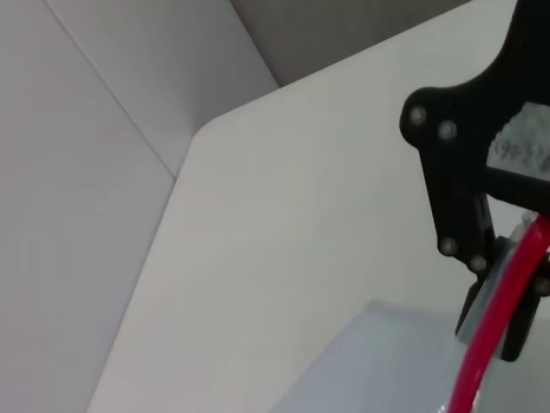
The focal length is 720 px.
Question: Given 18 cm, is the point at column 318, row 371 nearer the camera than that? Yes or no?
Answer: No

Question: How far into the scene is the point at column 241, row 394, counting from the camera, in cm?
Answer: 44.1 cm

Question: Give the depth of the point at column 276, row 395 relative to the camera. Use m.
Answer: 0.425 m

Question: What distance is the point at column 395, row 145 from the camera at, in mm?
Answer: 548 mm

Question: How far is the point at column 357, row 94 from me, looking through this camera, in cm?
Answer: 64.2 cm

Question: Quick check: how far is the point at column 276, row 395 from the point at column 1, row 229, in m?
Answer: 0.216 m

